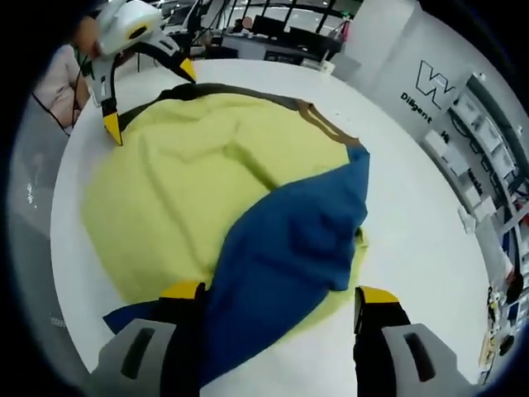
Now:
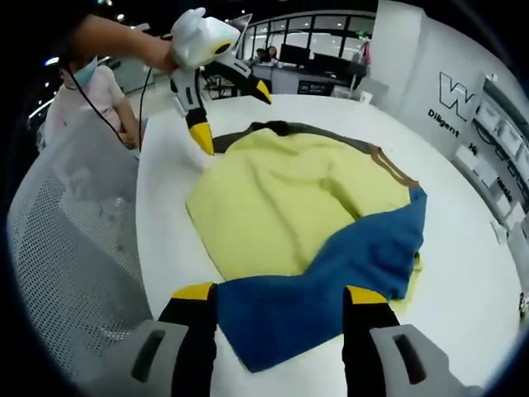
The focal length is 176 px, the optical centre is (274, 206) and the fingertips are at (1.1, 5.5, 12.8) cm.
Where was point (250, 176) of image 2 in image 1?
[141, 159]
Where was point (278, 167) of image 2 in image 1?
[171, 140]
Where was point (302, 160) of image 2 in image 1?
[202, 126]
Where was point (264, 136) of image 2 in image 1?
[163, 107]
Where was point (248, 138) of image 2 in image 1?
[145, 113]
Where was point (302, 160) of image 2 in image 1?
[203, 125]
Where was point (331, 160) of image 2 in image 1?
[238, 119]
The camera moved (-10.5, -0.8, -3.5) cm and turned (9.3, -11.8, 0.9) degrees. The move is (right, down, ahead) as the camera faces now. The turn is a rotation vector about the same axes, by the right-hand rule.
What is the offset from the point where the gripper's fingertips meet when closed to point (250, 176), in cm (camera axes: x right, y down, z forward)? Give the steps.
In image 1: (141, 159)
Lens distortion: too large to triangulate
Depth ~ 24.2 cm
Right of the camera ~ -3.3 cm
Down from the camera ~ -4.3 cm
From the fingertips = (right, down, depth) - fingertips = (-3.3, -4.3, 24.2) - (1.1, 5.5, 12.8) = (-4.4, -9.8, 11.4) cm
Is that point where the fingertips would close? no
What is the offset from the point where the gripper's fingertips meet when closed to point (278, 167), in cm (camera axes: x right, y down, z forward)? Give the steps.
In image 1: (171, 140)
Lens distortion: too large to triangulate
Depth ~ 25.8 cm
Right of the camera ~ 0.6 cm
Down from the camera ~ -5.9 cm
From the fingertips = (right, down, depth) - fingertips = (0.6, -5.9, 25.8) - (1.1, 5.5, 12.8) = (-0.5, -11.4, 13.0) cm
Is that point where the fingertips would close? no
